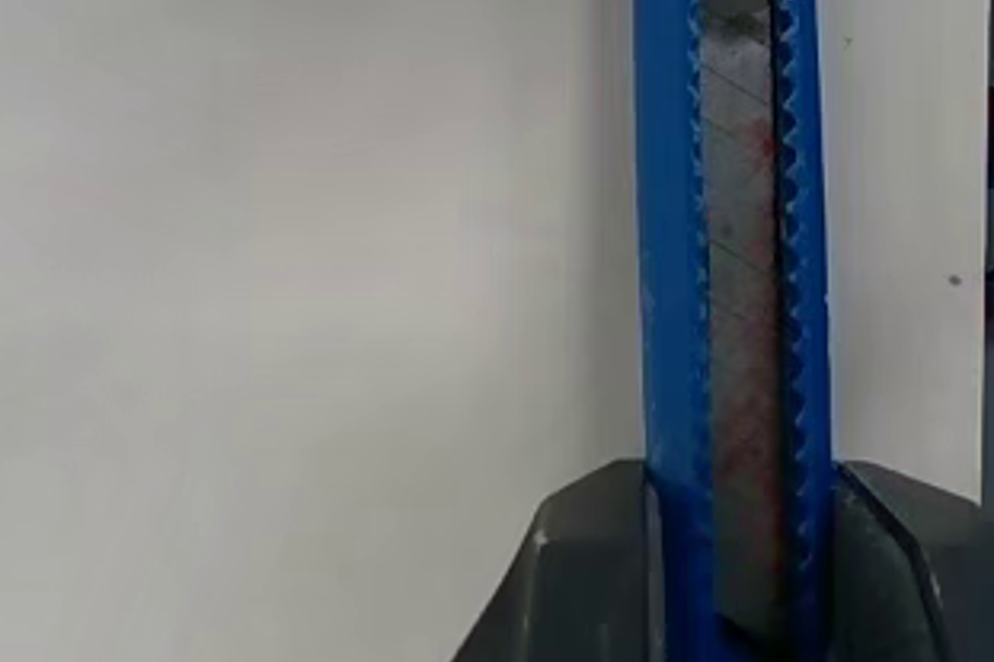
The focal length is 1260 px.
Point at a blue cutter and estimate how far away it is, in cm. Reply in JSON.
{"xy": [723, 199], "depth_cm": 9.8}
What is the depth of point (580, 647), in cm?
7.0
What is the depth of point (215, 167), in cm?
10.7
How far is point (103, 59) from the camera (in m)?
0.11
